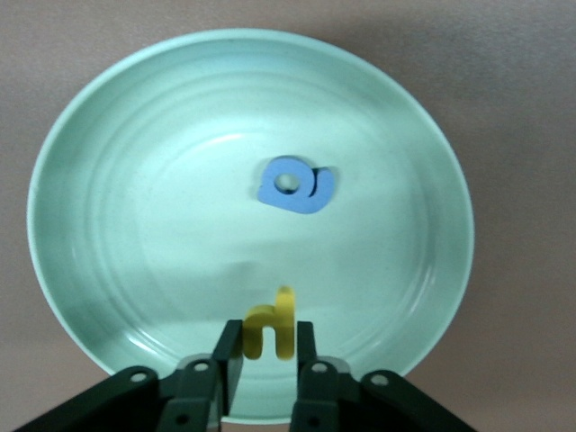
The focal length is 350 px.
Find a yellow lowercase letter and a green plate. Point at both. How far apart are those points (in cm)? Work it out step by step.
Yellow lowercase letter: pixel (285, 324), depth: about 15.3 cm
Green plate: pixel (81, 270), depth: about 17.2 cm
Offset across the image: about 10.4 cm
Depth offset = 17.2 - 15.3 = 1.9 cm
Distance = sqrt(offset across the image^2 + depth offset^2) = sqrt(10.4^2 + 1.9^2) = 10.6 cm
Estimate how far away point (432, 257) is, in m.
0.171
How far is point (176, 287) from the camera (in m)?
0.189
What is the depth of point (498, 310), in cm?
20.4
